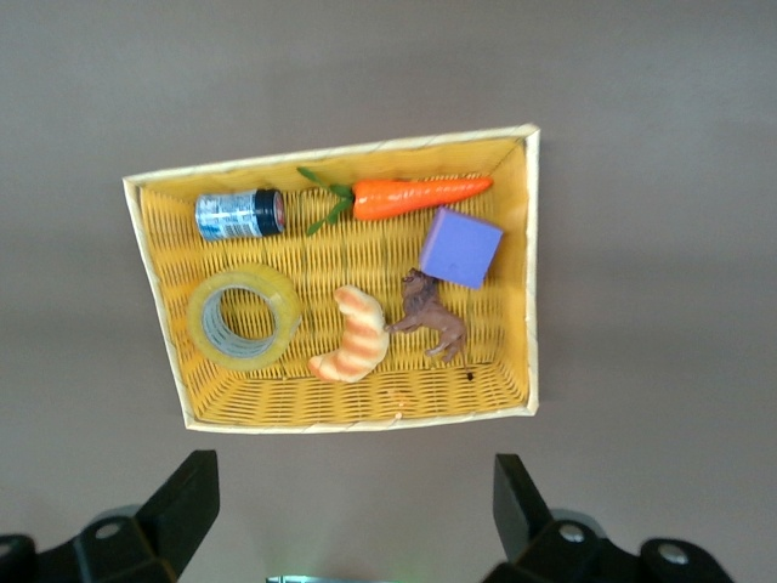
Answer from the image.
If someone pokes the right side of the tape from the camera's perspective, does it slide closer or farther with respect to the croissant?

farther

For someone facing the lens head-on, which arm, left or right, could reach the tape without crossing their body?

right

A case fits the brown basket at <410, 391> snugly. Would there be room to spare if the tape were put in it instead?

yes

